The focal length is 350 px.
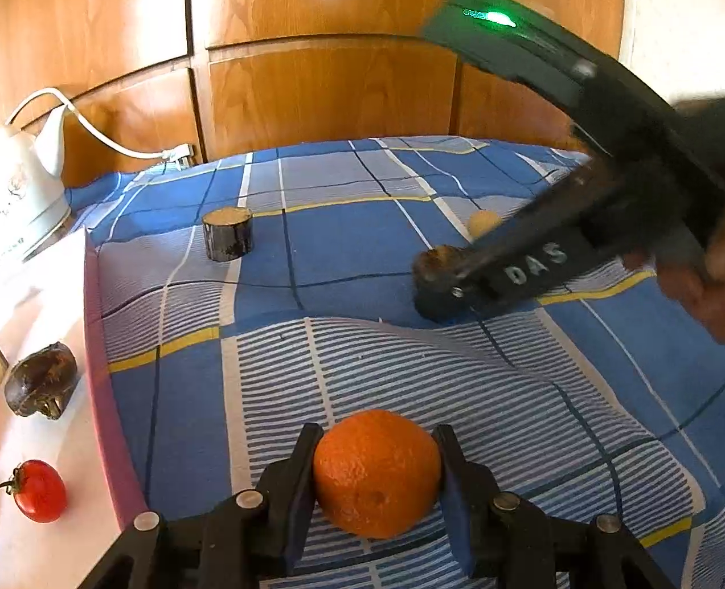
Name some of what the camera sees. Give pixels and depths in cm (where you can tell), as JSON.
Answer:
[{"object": "tomato", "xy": [38, 489]}, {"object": "orange", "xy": [375, 473], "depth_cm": 8.2}, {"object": "white tray", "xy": [37, 560]}]

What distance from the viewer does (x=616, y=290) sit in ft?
0.667

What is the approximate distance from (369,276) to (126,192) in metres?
0.363

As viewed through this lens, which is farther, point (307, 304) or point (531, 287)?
point (307, 304)

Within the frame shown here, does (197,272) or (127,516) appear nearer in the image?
(127,516)

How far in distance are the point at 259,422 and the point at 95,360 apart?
88mm

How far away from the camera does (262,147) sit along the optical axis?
0.469m

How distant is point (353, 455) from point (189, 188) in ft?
1.180

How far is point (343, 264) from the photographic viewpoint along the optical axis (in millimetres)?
223

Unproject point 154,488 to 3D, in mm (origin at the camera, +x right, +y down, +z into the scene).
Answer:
(-82, 71, 101)

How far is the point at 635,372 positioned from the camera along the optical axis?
0.478 feet

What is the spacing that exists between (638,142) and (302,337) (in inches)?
5.64

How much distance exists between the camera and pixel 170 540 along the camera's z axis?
0.058 meters

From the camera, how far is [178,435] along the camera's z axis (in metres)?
0.119

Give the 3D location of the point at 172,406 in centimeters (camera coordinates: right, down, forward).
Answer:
(-8.2, 4.5, 12.9)

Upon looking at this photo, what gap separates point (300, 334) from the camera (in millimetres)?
151

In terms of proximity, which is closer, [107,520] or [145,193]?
[107,520]

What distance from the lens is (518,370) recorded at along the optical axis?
14.9 cm
